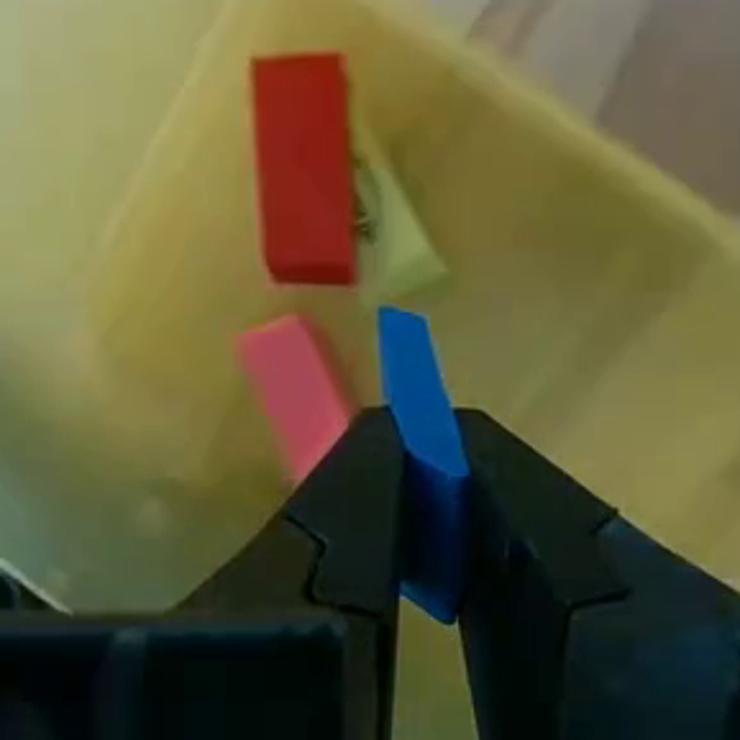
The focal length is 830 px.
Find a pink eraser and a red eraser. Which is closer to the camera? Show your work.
Pink eraser: at (293, 390), depth ≈ 19.7 cm
Red eraser: at (303, 167), depth ≈ 17.6 cm
Comparison: 17.6 < 19.7
Closer to the camera: red eraser
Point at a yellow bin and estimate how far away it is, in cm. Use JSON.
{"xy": [19, 277], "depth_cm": 22.0}
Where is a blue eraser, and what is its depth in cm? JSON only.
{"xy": [418, 418], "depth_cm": 9.9}
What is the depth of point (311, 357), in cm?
19.5
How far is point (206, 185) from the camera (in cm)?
20.1
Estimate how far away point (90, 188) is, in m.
0.208
